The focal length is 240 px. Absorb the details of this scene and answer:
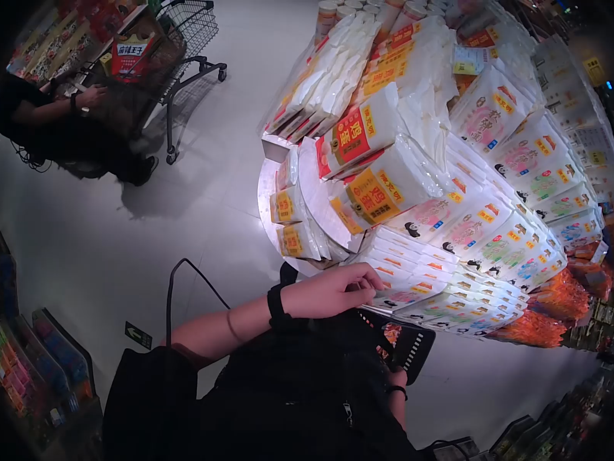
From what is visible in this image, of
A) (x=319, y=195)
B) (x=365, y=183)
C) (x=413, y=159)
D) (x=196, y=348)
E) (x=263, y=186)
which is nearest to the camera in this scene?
(x=196, y=348)

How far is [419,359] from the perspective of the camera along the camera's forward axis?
3.947 feet

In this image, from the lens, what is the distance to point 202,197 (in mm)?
1516

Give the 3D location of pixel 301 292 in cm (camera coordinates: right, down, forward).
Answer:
(-0.8, 9.1, 34.0)

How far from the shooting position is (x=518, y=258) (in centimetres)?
55.5

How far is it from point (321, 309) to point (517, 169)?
0.563m

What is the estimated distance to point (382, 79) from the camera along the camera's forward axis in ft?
1.635

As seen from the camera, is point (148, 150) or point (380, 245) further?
point (148, 150)

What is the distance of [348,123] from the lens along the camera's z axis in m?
0.481

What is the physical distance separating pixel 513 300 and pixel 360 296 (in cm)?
76.9

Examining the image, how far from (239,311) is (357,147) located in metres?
0.390

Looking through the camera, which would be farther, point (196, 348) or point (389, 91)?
point (389, 91)

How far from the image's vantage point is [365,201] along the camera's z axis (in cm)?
50.0

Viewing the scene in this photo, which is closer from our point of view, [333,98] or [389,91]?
[389,91]

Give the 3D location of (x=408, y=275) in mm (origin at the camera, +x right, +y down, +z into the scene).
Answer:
(249, 111, 541)

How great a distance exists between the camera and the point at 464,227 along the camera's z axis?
1.658 ft

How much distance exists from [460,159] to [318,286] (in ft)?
1.293

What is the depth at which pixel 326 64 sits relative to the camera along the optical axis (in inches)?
20.63

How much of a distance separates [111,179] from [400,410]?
2125 millimetres

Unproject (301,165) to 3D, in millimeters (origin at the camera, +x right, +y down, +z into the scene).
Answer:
(-17, -175, 619)

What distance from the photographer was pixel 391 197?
43.9 centimetres

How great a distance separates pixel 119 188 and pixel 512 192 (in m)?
2.173

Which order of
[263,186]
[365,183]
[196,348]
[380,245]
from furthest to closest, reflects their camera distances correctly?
[263,186], [380,245], [365,183], [196,348]
